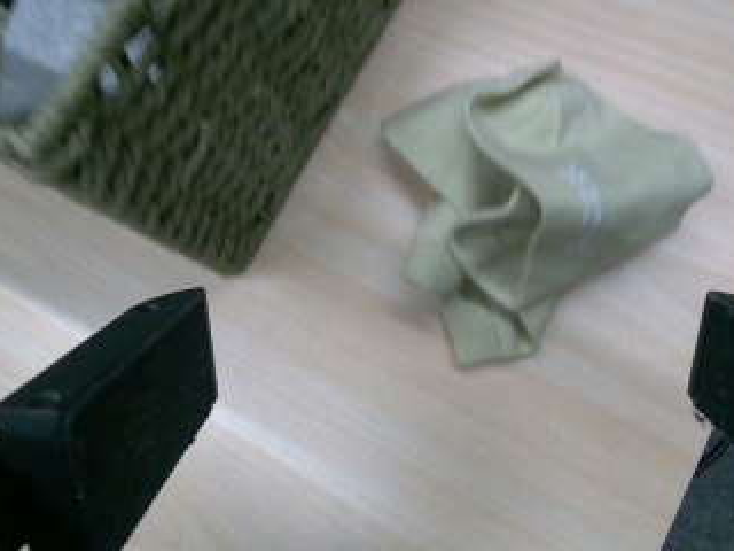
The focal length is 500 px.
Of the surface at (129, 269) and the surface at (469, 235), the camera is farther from the surface at (129, 269).
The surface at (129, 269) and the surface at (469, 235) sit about 6 in from each other.
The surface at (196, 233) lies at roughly 7 in from the camera.
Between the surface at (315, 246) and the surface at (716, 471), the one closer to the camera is the surface at (315, 246).
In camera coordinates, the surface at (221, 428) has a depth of 8 in.
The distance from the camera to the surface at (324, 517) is 8 in.
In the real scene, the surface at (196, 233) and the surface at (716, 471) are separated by 35 in, point to point.
